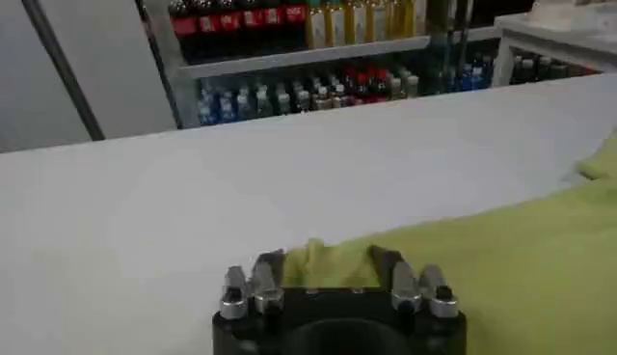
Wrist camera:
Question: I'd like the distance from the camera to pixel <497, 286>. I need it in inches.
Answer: about 8.1 in

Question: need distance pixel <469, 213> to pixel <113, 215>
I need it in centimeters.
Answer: about 33.0 cm

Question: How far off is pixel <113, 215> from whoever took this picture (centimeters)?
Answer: about 31.0 cm

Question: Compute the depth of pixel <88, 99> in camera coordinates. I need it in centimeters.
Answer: about 162.7 cm

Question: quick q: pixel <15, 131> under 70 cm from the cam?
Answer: no

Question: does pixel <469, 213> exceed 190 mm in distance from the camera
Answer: yes

